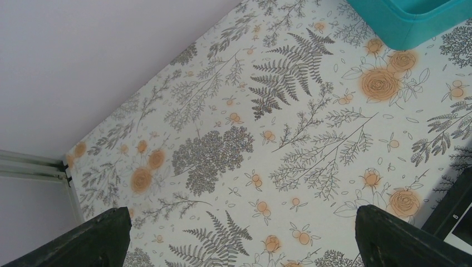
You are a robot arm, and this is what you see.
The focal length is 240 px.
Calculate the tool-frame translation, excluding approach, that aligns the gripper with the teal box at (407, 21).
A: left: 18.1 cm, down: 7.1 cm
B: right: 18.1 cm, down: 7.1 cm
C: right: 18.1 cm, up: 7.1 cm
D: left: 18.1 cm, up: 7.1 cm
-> C
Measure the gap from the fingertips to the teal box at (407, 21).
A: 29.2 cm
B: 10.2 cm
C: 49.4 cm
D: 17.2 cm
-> A
